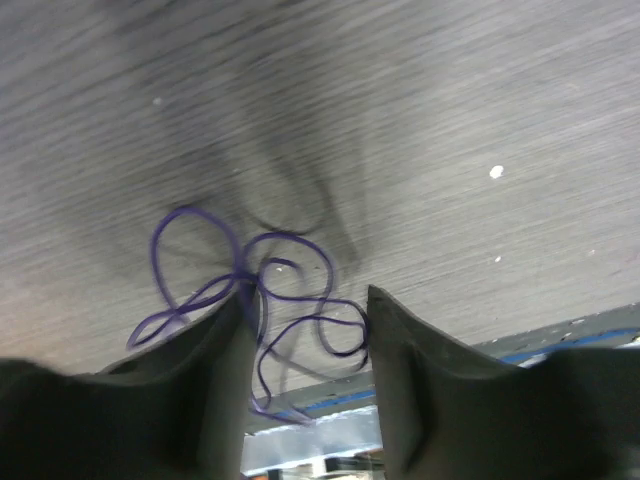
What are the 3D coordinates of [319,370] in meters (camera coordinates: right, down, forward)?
(-0.001, 0.086, 0.264)

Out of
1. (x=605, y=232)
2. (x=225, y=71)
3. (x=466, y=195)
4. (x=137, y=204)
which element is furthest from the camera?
(x=605, y=232)

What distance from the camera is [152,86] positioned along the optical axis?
79mm

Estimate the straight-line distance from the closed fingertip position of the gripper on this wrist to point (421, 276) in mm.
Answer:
52

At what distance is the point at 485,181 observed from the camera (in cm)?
12.3

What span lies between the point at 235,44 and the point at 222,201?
0.046 meters

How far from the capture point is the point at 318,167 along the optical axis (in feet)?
0.346

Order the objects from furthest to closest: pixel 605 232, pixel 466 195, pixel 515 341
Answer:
pixel 515 341
pixel 605 232
pixel 466 195

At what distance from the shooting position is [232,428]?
0.101 m

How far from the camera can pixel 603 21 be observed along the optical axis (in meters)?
0.083

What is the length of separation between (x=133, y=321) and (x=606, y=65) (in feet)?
0.584

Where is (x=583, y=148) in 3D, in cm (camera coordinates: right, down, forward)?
(7.9, -2.8, 11.7)

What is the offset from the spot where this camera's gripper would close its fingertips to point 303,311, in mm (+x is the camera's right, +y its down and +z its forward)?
(-5, 14, 32)

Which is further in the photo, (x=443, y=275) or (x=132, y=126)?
(x=443, y=275)

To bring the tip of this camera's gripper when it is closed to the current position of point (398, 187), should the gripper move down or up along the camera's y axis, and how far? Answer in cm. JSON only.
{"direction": "up", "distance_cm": 3.5}

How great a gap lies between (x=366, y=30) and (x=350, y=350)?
0.196m

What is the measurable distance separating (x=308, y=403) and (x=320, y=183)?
0.904 feet

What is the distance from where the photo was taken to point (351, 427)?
474 millimetres

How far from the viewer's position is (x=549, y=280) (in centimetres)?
20.0

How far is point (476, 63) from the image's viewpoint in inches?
3.41

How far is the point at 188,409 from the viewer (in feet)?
0.217

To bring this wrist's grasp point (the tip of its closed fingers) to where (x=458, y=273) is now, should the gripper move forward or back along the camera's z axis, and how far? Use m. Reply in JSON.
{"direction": "forward", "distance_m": 0.026}

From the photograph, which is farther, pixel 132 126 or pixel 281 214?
pixel 281 214

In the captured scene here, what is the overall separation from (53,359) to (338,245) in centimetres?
14.7

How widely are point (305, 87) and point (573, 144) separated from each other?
0.084 metres

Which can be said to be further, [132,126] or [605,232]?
[605,232]

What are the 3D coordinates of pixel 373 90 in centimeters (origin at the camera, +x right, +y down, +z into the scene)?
(1.2, -3.4, 8.8)
